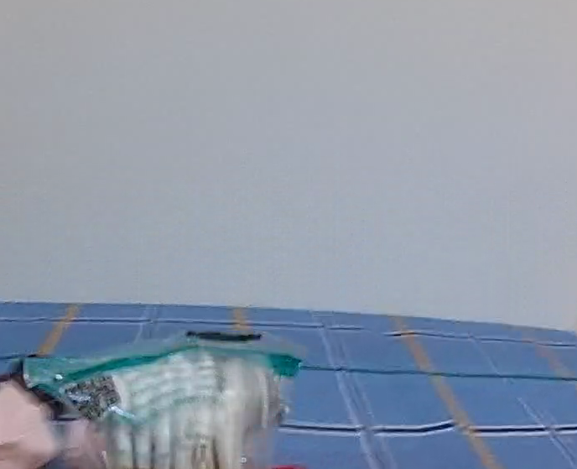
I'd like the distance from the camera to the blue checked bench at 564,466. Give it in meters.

Roughly 0.300 metres from the viewpoint.

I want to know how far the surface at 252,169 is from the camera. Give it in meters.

The depth is 0.474 metres.

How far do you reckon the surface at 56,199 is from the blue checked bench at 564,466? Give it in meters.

Somewhere around 0.481 metres.

